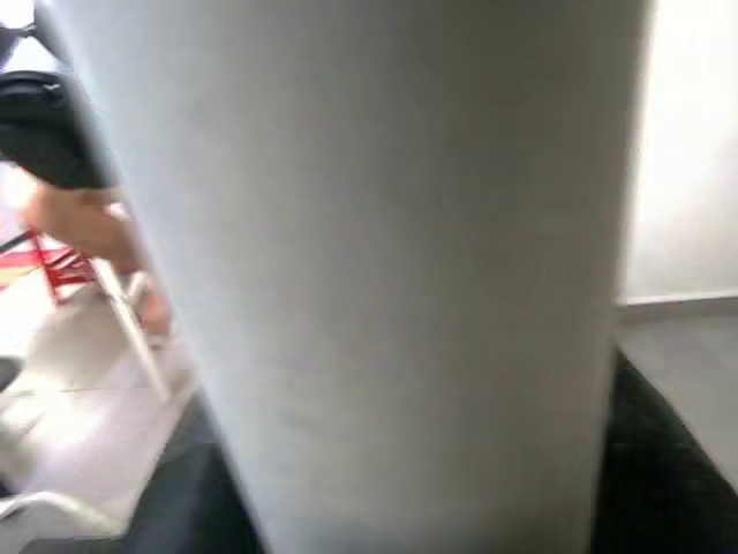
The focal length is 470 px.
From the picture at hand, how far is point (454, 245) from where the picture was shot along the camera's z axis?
0.047 meters

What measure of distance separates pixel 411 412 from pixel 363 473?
1.2 centimetres

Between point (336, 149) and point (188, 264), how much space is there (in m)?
0.022

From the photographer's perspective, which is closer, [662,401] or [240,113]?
[240,113]

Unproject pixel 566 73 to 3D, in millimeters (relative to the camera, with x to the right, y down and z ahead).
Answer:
(17, -17, 41)

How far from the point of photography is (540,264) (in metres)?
0.049

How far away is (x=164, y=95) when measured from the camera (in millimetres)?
44

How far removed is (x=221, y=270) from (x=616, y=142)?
4.2 centimetres

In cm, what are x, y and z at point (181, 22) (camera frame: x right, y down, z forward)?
(-1.6, -2.1, 4.0)

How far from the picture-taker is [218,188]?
4.7 centimetres

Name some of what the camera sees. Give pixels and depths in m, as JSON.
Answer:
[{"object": "leg", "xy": [404, 289], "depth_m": 0.049}]

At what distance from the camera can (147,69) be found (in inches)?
1.70

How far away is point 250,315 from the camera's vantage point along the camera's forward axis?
0.174 feet

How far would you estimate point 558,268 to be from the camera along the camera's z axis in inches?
1.95

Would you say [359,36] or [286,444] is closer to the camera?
[359,36]

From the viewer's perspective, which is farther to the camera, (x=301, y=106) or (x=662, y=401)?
(x=662, y=401)

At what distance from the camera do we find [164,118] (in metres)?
0.045

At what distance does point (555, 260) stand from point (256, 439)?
4.3 centimetres
